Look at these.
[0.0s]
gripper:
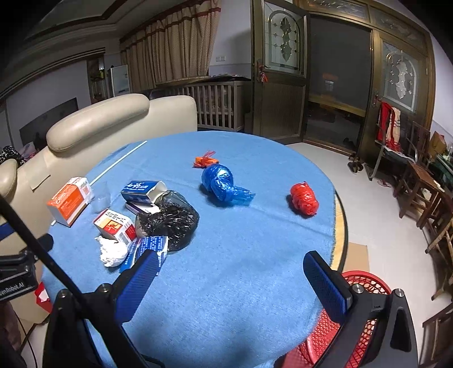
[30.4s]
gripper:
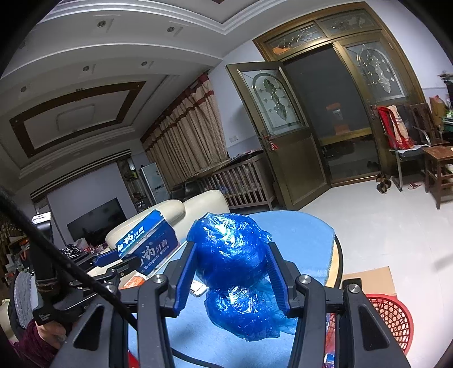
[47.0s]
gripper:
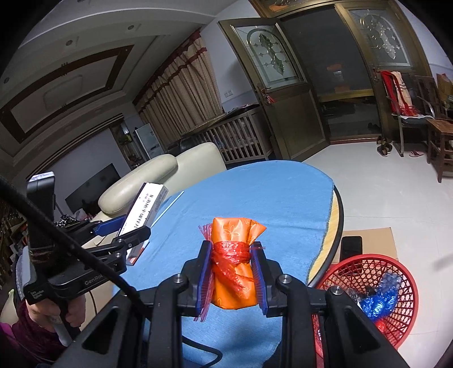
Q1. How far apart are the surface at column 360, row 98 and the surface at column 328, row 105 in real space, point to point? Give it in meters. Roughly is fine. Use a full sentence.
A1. The Euclidean distance from the surface at column 360, row 98 to the surface at column 328, row 105 measures 0.54 m.

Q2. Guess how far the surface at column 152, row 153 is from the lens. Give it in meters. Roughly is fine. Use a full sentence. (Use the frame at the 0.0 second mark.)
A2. The picture puts the surface at column 152, row 153 at a depth of 0.60 m.

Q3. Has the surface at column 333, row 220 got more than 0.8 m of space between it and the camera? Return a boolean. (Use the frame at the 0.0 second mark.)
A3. false

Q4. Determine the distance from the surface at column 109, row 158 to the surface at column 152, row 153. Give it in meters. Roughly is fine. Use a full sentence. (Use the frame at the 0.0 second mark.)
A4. The surface at column 109, row 158 and the surface at column 152, row 153 sit about 0.22 m from each other.

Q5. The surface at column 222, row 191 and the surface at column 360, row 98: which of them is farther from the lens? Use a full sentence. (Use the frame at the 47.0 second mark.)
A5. Out of the surface at column 222, row 191 and the surface at column 360, row 98, the one further from the camera is the surface at column 360, row 98.

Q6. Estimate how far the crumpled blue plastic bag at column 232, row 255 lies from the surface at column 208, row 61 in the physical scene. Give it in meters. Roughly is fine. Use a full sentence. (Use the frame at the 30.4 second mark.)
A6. The segment joining the surface at column 208, row 61 and the crumpled blue plastic bag at column 232, row 255 has a length of 3.27 m.

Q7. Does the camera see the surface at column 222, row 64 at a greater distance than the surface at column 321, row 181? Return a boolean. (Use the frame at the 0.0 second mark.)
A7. true

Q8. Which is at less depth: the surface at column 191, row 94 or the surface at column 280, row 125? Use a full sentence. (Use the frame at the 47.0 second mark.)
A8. In the comparison between the surface at column 191, row 94 and the surface at column 280, row 125, the closer to the camera is the surface at column 280, row 125.

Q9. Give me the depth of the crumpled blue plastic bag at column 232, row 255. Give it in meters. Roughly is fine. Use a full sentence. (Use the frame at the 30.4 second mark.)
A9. In camera coordinates, the crumpled blue plastic bag at column 232, row 255 has a depth of 0.11 m.

